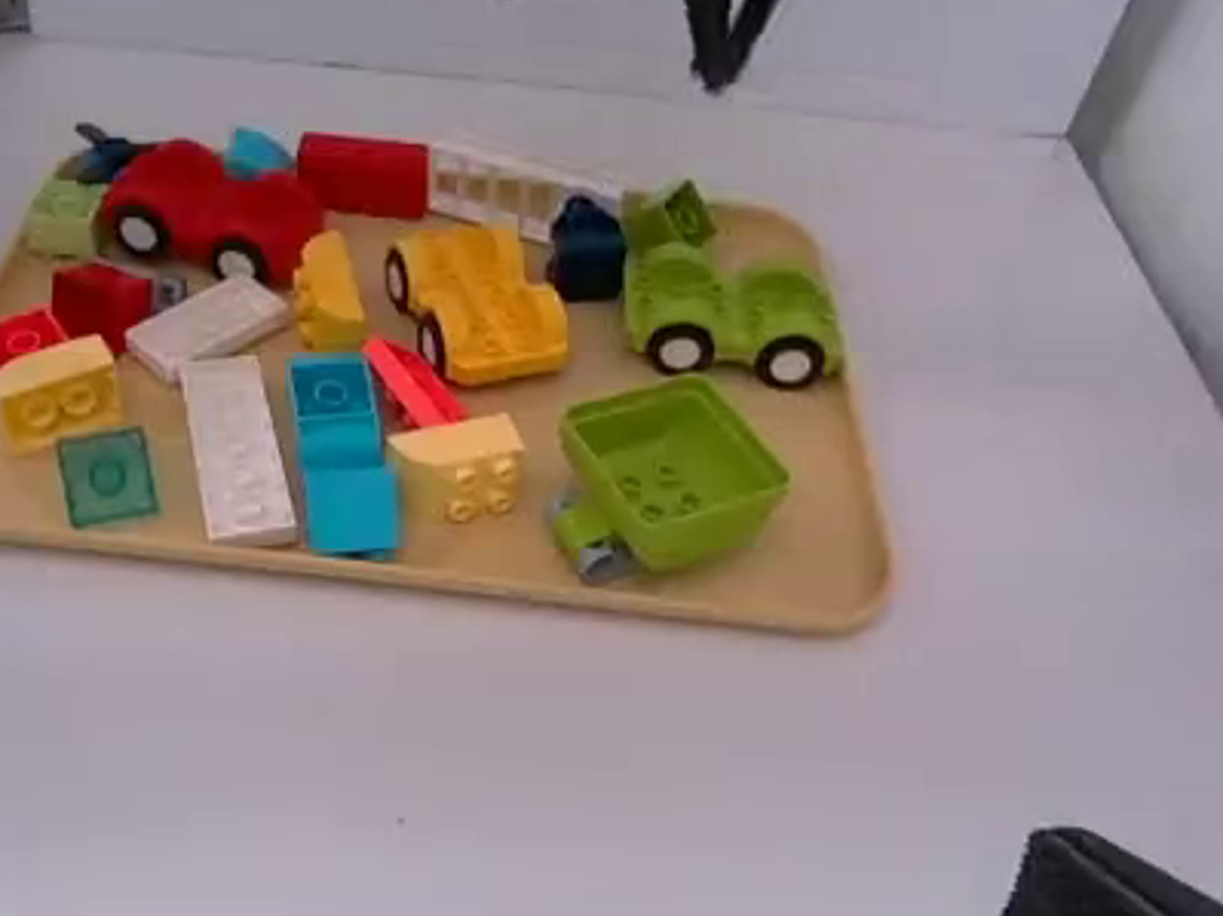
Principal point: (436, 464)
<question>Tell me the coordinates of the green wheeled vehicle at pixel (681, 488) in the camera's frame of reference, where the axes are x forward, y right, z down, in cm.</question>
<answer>45.2, 9.2, 0.9</answer>
